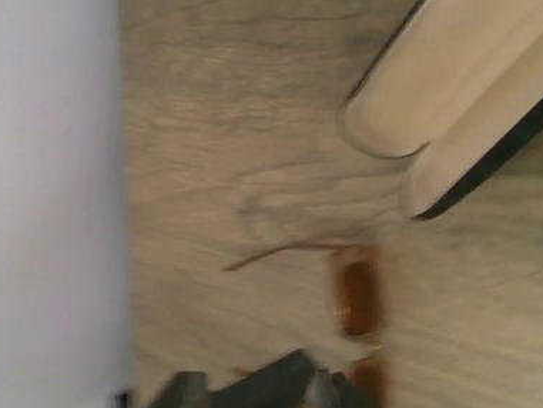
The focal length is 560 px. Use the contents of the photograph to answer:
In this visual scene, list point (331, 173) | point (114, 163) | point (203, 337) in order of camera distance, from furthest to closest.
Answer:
point (114, 163), point (203, 337), point (331, 173)

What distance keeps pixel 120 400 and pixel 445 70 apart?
61.8 centimetres

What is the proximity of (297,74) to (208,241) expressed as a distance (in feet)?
0.63

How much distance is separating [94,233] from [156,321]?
0.482 ft

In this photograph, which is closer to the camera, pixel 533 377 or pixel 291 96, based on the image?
pixel 533 377

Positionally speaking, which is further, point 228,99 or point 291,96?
point 228,99

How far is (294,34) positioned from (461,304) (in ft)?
0.76

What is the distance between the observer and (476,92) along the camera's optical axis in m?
0.32

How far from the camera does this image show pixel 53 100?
25.16 inches

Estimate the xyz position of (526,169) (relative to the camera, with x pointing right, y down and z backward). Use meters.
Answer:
(0.144, -0.020, -0.320)

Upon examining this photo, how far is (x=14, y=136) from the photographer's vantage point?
0.61 m

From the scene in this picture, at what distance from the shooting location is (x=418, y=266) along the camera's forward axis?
14.88 inches

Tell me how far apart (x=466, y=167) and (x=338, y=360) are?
0.689ft

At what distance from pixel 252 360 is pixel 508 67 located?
0.34 meters

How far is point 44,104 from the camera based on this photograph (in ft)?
2.08

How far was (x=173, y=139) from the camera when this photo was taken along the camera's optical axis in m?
0.57

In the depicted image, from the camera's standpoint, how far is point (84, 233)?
687 mm

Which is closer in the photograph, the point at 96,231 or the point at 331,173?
the point at 331,173

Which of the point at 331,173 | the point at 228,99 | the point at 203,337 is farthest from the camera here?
the point at 203,337

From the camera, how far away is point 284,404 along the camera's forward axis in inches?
7.58

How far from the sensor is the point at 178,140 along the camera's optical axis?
1.837 ft

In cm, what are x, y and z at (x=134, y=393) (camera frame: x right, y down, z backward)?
(-17.3, 23.9, -69.6)

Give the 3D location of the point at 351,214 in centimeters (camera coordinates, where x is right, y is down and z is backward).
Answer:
(5.9, 0.8, -41.4)
